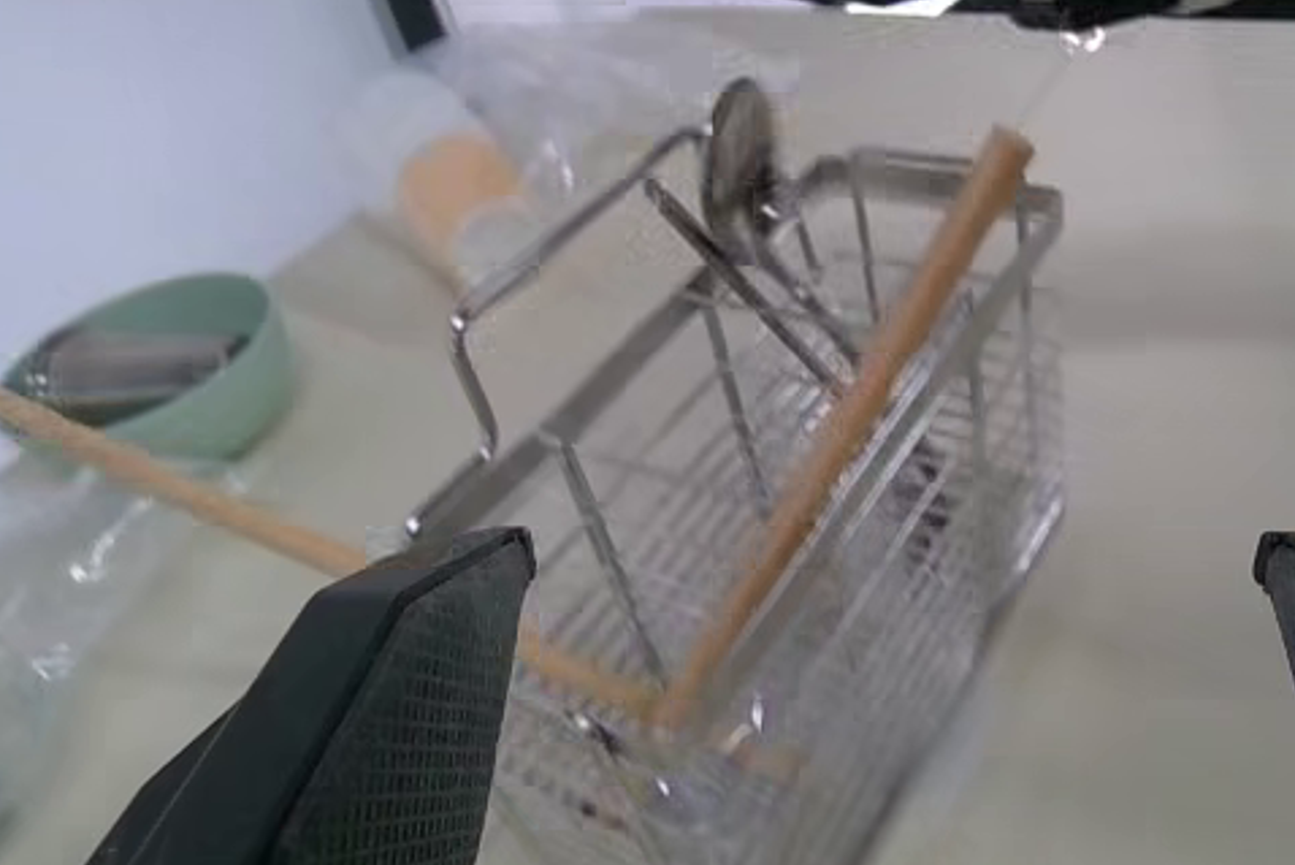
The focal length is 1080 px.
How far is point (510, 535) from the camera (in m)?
0.101
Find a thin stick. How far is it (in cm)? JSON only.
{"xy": [1001, 164], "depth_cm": 18.0}
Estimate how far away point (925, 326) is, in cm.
19.5
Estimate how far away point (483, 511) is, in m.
0.247
